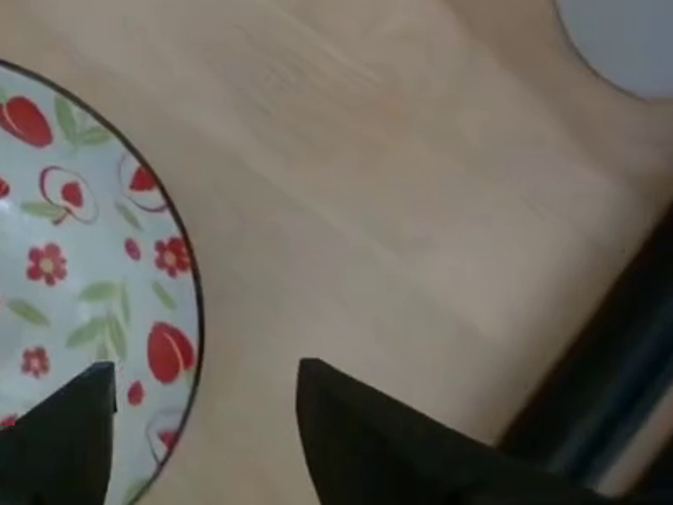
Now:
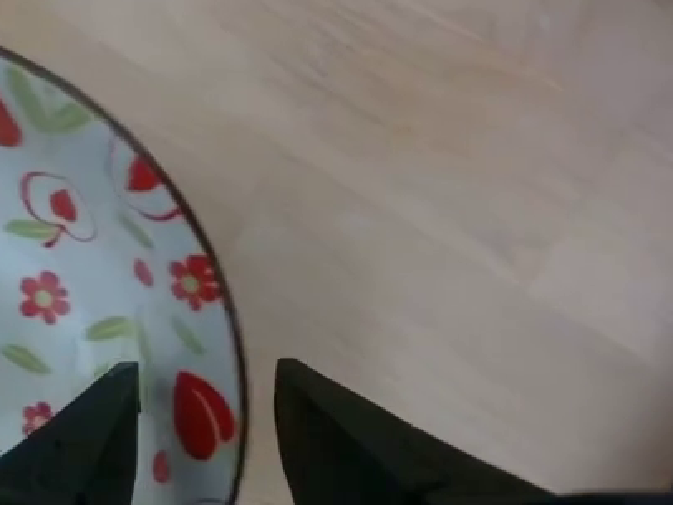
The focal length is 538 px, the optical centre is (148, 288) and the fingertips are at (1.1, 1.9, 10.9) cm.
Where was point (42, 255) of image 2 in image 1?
[49, 230]
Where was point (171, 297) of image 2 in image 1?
[154, 267]
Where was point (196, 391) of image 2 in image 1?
[167, 334]
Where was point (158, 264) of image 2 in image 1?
[145, 242]
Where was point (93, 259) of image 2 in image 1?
[92, 236]
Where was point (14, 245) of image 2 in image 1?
[26, 221]
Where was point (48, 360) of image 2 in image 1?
[47, 314]
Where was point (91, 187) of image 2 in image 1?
[100, 184]
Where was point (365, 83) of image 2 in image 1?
[303, 113]
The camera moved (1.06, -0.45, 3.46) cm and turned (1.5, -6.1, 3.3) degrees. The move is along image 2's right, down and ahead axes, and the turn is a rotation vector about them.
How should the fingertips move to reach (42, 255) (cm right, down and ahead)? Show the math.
In image 1: (49, 230)
Lens distortion: small
With the camera's turn undone = (49, 230) rotated by (-1.5, 6.1, -3.3) degrees = (105, 249)
Shift in x = 105 - 42 = 63 px
Pixels from centre = 105 - 148 = -43 px
Depth = (focal length × move right - pixels from centre × move ahead) / shift = (538 × 1.06 - (-43) × 3.46) / 63 = (570.28 - (-148.78)) / 63 = 719.06 / 63 = 11.4 cm
Right of the camera = (x - centre x) × depth / focal length = (42 - 148) × 11.4 / 538 = -2.2 cm
Down from the camera = (y - centre y) × depth / focal length = (255 - 288) × 11.4 / 538 = -0.7 cm
Offset = (right, down, depth) - fingertips = (-2.2, -0.7, 11.4) - (1.1, 1.9, 10.9) = (-3.3, -2.6, 0.5) cm
Between the fingers? no
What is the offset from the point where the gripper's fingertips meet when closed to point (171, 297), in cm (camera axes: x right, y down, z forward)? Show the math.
In image 1: (154, 267)
Lens distortion: small
With the camera's turn undone = (154, 267) rotated by (-1.5, 6.1, -3.3) degrees = (211, 279)
Shift in x = 211 - 171 = 40 px
Pixels from centre = 211 - 148 = 63 px
Depth = (focal length × move right - pixels from centre × move ahead) / shift = (538 × 1.06 - 63 × 3.46) / 40 = (570.28 - 217.98) / 40 = 352.3 / 40 = 8.8 cm
Right of the camera = (x - centre x) × depth / focal length = (171 - 148) × 8.8 / 538 = 0.4 cm
Down from the camera = (y - centre y) × depth / focal length = (297 - 288) × 8.8 / 538 = 0.1 cm
Offset = (right, down, depth) - fingertips = (0.4, 0.1, 8.8) - (1.1, 1.9, 10.9) = (-0.7, -1.8, -2.1) cm
Between the fingers? no
